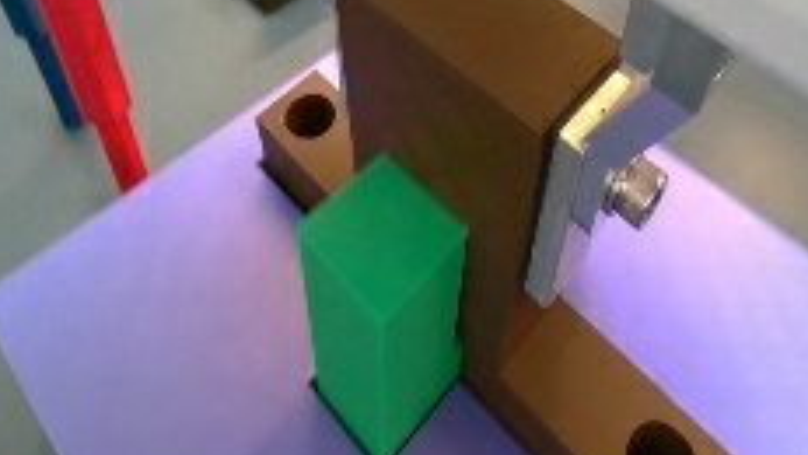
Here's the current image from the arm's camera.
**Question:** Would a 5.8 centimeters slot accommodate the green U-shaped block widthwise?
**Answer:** Yes.

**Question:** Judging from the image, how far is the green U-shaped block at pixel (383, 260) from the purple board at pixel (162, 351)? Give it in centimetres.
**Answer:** 9.2

